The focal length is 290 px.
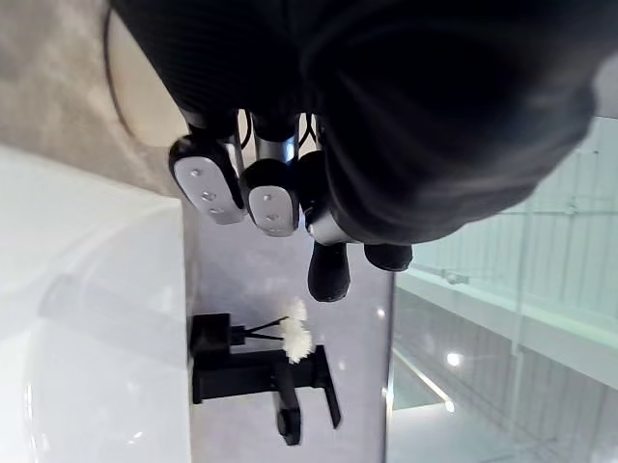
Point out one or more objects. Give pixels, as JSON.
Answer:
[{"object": "black faucet", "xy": [261, 371]}, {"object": "white tuft", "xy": [294, 334]}]

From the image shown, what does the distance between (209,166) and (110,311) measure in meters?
0.244

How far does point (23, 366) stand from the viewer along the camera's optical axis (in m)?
0.232

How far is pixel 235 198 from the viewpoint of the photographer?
10.7 centimetres

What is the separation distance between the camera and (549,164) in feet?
0.204

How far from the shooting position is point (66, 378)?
0.251 m

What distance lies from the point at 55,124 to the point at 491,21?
0.176m

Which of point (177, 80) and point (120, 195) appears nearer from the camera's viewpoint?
point (177, 80)

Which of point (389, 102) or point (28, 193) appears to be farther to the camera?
point (28, 193)

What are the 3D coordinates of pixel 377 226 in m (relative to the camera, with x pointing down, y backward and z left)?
(-0.004, -0.083, -0.017)

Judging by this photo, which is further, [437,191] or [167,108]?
[167,108]

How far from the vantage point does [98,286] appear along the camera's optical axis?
0.834 ft

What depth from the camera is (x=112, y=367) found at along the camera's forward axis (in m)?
0.268

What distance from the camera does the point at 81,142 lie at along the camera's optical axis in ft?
0.510

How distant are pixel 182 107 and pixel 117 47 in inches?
5.03

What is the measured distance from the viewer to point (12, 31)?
10.0 cm

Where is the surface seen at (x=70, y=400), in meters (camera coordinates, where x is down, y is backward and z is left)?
(0.140, -0.254, 0.216)

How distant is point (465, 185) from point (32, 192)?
0.223 m
